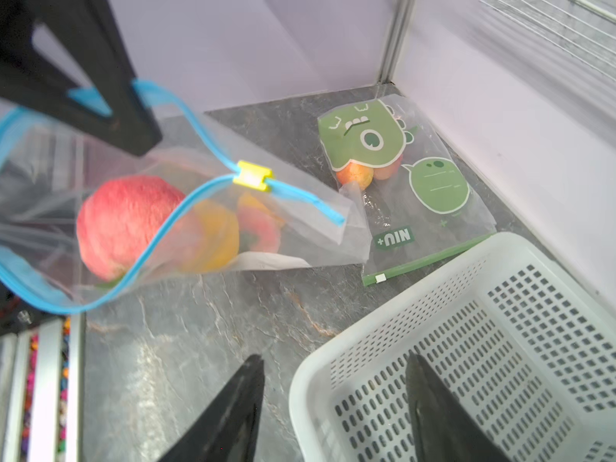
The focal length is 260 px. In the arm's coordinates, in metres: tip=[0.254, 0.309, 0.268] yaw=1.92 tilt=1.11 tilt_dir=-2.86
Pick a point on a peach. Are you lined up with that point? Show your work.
Peach: at (121, 223)
Spot straight below the gripper: (309, 406)
Gap right in the image ≈ -0.114 m
Gap up in the image ≈ 0.067 m
Image right, in the arm's axes = (cos(yaw), sin(yaw)) = (cos(1.92), sin(1.92)) = (-0.342, 0.940)
Image up, in the arm's axes = (-sin(yaw), cos(yaw)) = (-0.940, -0.342)
Move = gap right × image right + gap up × image up = -0.114 × (-0.342, 0.940) + 0.067 × (-0.940, -0.342) = (-0.024, -0.130) m
Goal = tip + move = (0.254, 0.309) + (-0.024, -0.130) = (0.230, 0.179) m
Distance to move = √((-0.024)² + (-0.130)²) = 0.132 m
Lined up (within 0.02 m)? 0.132 ≥ 0.02, so no
